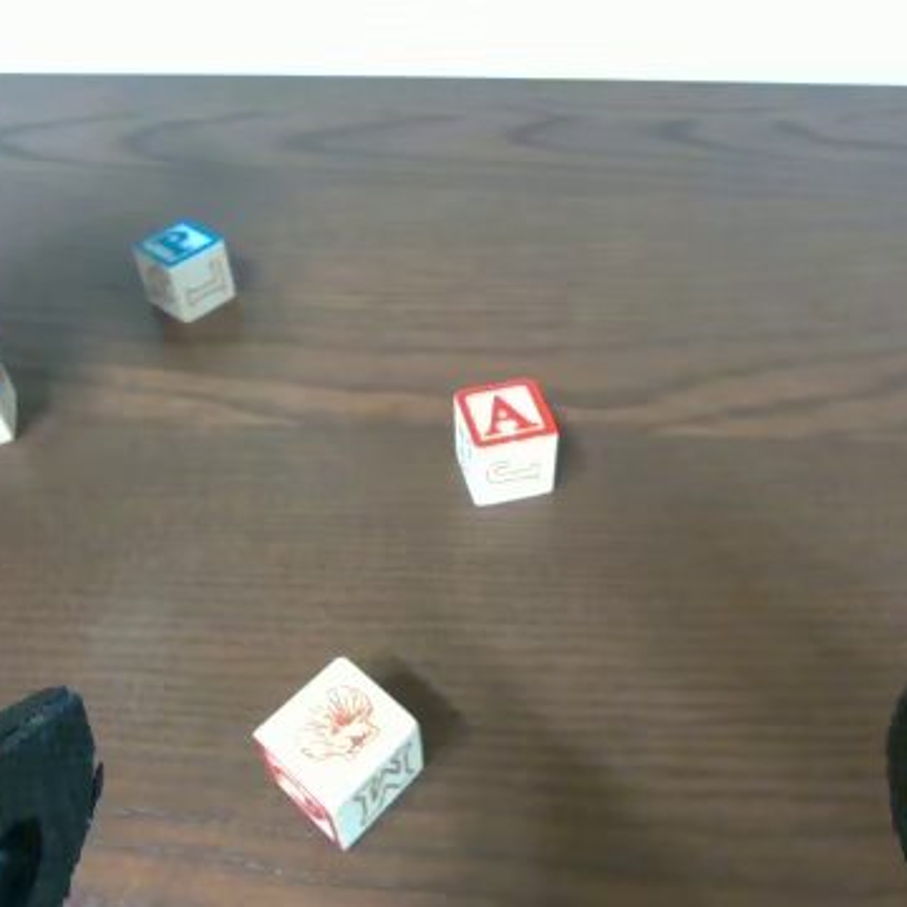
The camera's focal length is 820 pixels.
Q1. how far forward must the claw go to be level with the block seen at [343, 754]
A1. 79 mm.

Q2. how far is the block seen at [343, 754] off the gripper line vertically in the hand cam
A2. Down 80 mm.

Q3. Robot self-check: advance 300 mm in gripper direction; still short of the cube seen at [505, 432]? Return a boolean.
A3. False

Q4. Estimate how far the block seen at [343, 754] sits to the left or right of the gripper tips.
A4. Left 34 mm.

